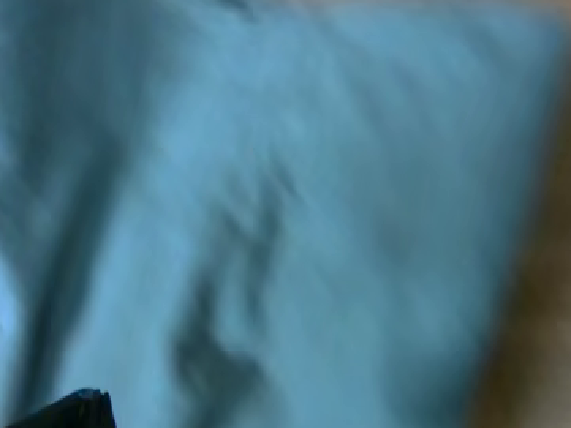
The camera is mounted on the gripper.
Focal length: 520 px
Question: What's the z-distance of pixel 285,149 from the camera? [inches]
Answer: 8 in

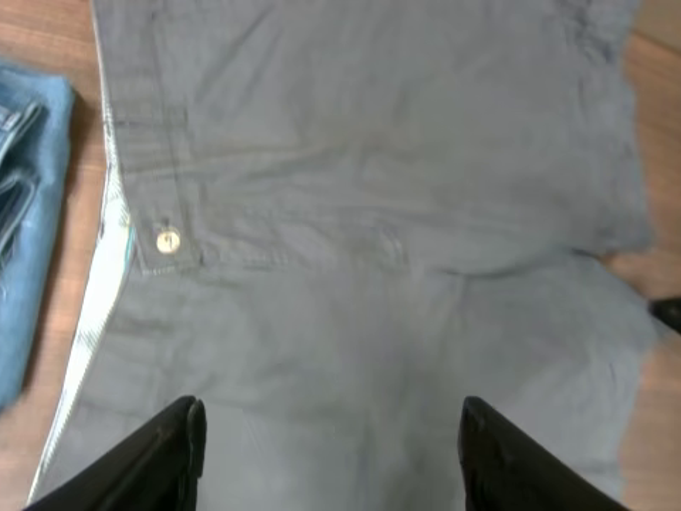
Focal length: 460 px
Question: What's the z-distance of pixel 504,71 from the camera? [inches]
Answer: 17 in

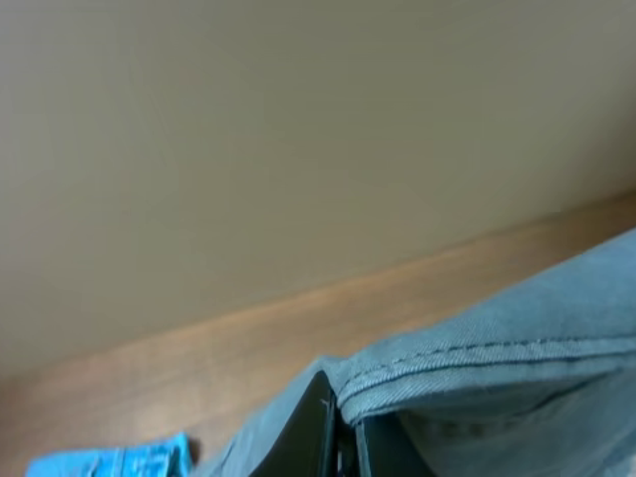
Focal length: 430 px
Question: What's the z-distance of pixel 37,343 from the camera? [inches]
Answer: 30 in

